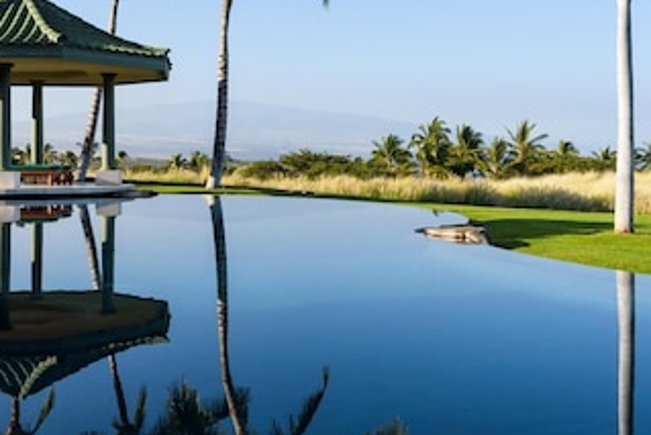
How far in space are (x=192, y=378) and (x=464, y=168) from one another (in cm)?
5159

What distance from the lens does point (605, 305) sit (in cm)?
801

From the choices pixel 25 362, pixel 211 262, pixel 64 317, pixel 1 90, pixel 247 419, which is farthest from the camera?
pixel 1 90

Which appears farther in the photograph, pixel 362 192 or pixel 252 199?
pixel 362 192

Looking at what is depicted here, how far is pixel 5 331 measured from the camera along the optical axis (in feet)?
20.0

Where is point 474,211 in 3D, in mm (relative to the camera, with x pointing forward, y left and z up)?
(20325, -3754, 184)

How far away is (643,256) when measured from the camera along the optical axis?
1135 centimetres

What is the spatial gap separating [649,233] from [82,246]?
9369 millimetres

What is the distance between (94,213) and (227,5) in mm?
10561

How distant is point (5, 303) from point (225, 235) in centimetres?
610

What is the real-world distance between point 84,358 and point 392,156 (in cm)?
5384

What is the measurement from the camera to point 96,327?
6318 millimetres

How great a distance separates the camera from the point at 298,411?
452 centimetres

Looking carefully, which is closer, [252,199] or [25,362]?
[25,362]

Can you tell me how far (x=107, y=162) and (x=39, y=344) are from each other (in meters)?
17.0

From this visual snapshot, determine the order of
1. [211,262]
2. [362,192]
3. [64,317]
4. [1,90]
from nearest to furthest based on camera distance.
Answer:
1. [64,317]
2. [211,262]
3. [1,90]
4. [362,192]

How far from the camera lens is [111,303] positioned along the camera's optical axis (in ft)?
24.1

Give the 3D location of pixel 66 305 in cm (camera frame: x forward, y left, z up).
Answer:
(718, 241, -81)

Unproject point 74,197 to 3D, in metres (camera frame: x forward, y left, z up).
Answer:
(20.00, 6.55, 0.53)

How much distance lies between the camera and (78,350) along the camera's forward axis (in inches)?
220

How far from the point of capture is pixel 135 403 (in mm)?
4496

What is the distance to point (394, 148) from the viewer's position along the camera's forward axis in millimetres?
58131

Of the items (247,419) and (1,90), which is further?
(1,90)
